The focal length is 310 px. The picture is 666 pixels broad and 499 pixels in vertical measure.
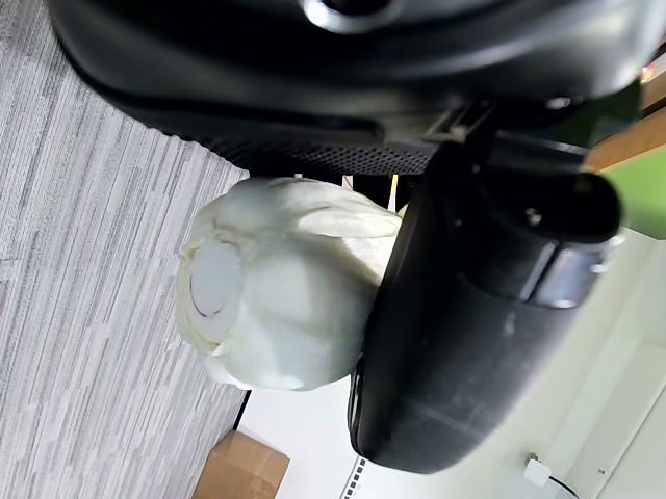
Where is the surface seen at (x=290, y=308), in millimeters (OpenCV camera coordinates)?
(-14, 11, 76)

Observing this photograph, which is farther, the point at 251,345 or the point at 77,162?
the point at 77,162

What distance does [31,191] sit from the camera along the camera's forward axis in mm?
714

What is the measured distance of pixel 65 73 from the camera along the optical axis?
68.3 cm

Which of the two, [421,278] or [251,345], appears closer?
[421,278]

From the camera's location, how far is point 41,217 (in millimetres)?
752

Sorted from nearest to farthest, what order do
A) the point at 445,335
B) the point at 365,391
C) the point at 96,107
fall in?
the point at 445,335
the point at 365,391
the point at 96,107

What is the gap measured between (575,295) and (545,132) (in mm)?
26

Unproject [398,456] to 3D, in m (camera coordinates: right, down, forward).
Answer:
(0.012, 0.048, 0.079)

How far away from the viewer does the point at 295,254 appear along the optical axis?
77 mm

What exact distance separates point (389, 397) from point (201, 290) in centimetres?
5.7

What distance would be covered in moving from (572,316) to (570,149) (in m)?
0.03

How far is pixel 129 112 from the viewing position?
0.06m

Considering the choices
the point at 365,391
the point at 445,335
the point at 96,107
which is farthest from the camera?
the point at 96,107

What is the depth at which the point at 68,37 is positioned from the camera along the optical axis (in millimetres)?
47

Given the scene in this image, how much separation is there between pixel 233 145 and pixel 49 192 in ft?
3.21

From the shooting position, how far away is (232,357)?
0.08 m

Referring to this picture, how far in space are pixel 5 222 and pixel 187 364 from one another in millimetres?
1235

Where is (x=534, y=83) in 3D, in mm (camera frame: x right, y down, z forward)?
(27, -26, 47)

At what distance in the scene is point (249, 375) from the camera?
8.4cm

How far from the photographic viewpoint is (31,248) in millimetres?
756

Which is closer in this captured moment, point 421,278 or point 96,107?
point 421,278

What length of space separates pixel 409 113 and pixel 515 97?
16mm
